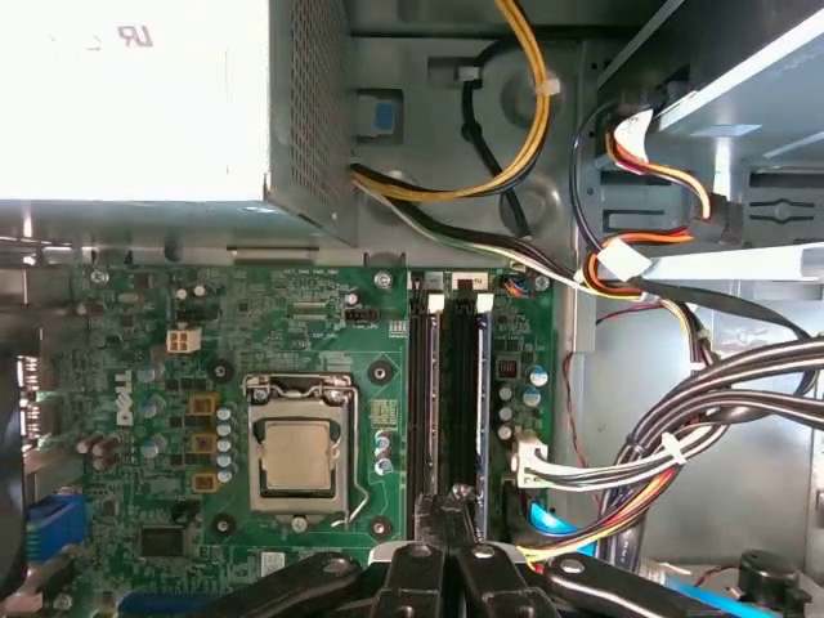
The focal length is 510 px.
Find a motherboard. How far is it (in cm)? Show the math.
Position in the image: (236, 402)
Edges: (37, 441), (547, 438)
Size in the image = √((547 - 37)² + (441 - 438)²) = 510 px
True size ≈ 24.0 cm
Distance = focal length × true size / size in the image = 510 × 24.0 / 510 = 24.0 cm
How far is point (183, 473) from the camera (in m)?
0.24
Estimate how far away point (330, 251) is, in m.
0.24
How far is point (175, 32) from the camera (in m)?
0.09
